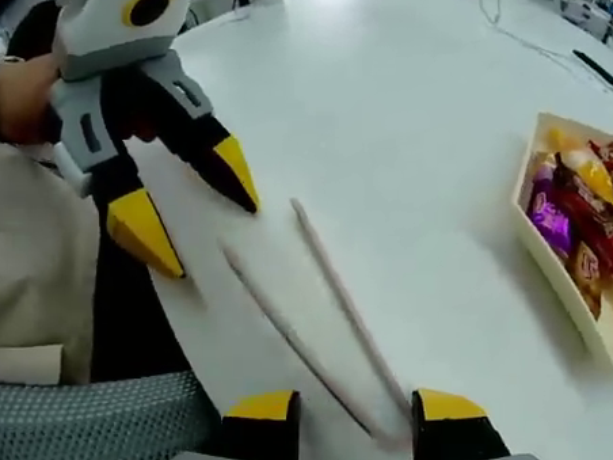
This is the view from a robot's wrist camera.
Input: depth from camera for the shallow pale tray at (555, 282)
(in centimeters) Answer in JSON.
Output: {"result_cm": 10.9}
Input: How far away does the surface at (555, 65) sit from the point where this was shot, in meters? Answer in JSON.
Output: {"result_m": 0.247}
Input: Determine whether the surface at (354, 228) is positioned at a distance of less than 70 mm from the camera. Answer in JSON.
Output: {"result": false}
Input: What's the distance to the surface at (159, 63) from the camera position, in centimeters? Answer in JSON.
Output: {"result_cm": 14.2}
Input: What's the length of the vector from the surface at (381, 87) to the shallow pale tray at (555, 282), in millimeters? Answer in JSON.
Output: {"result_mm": 213}
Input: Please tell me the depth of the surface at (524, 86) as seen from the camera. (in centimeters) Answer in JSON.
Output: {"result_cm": 21.9}
